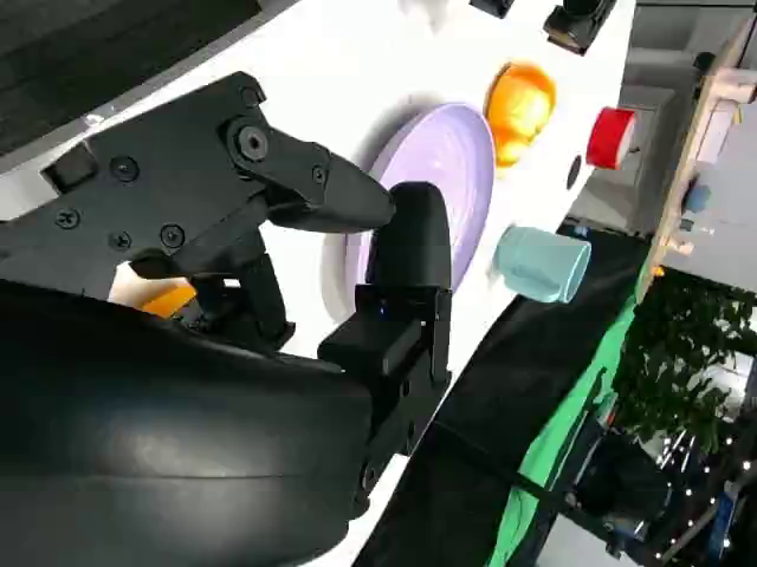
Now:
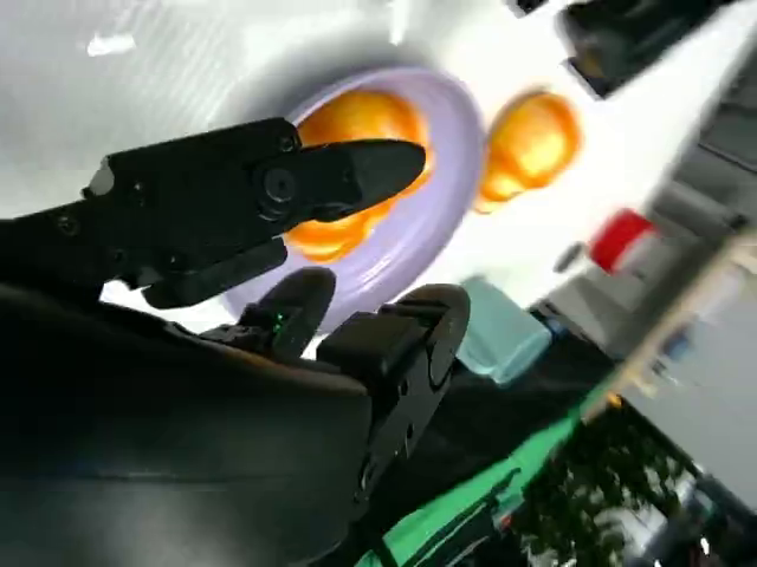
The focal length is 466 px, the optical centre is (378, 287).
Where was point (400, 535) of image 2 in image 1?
[532, 463]
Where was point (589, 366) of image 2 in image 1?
[628, 253]
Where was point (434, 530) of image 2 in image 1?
[557, 450]
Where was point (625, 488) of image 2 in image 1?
[703, 347]
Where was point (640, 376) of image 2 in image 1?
[673, 240]
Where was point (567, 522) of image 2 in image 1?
[662, 400]
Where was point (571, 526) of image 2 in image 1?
[668, 402]
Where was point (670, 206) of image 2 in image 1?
[636, 73]
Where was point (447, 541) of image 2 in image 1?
[569, 456]
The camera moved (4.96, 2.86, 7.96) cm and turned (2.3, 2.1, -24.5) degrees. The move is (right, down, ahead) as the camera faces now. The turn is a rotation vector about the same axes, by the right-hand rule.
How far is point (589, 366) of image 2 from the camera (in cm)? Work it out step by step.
In image 1: (628, 253)
Lens distortion: small
Without the rotation = (628, 253) rotated by (-2.3, -2.1, 24.5) degrees = (595, 373)
Disparity in y = 373 - 366 = 7 px, too small to triangulate
Depth ≈ 108.9 cm
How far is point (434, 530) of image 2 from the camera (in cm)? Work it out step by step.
In image 1: (557, 450)
Lens distortion: small
Without the rotation = (557, 450) rotated by (-2.3, -2.1, 24.5) degrees = (453, 526)
Disparity in x = 453 - 434 = 19 px
Pixels from centre = 453 - 378 = 75 px
Depth = (focal length · move right - pixels from centre · move ahead) / disparity = (466 · 4.96 - 75 · 7.96) / 19 = (2311.36 - 597) / 19 = 1714.36 / 19 = 90.2 cm
